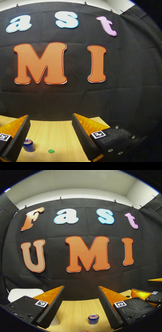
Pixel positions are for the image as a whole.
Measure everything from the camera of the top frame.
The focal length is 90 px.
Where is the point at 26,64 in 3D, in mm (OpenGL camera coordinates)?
(-343, 122, -454)

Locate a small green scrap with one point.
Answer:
[51, 151]

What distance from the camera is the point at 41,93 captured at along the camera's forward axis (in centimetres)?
52.4

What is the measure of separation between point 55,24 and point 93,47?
0.360 m

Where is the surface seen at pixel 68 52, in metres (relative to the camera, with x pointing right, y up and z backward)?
(-0.076, 0.222, -0.545)

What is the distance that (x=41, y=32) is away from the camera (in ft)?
1.550

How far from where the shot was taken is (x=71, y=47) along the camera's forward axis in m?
0.551

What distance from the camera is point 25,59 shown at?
17.52 inches

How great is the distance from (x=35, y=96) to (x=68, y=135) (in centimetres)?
39.2

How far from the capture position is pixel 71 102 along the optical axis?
24.10 inches

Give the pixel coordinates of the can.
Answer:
(29,144)

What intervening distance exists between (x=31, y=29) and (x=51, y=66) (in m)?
0.379

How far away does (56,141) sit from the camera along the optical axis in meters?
0.378

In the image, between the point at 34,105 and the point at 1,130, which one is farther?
the point at 34,105

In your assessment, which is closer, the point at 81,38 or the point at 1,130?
the point at 1,130

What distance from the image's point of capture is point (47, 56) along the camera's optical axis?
49.5 cm

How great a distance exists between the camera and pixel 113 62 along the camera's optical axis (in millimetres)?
685

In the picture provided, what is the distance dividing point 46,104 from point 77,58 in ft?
1.426
